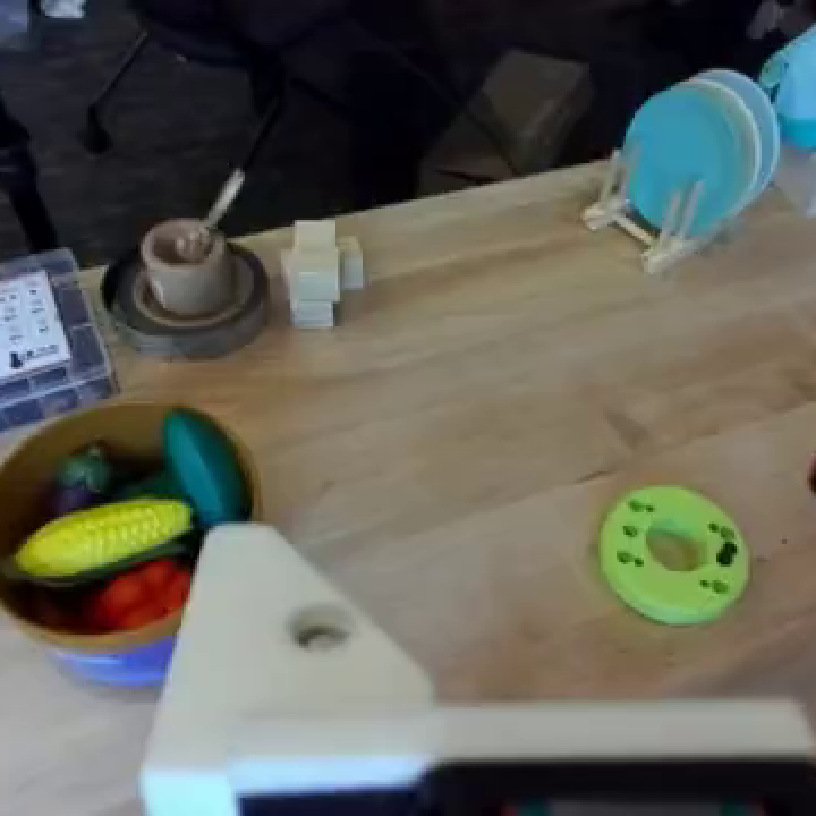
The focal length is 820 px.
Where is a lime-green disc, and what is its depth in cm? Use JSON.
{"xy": [678, 588], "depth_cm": 49.2}
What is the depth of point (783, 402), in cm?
61.4
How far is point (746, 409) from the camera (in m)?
0.608
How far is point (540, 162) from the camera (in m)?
2.133
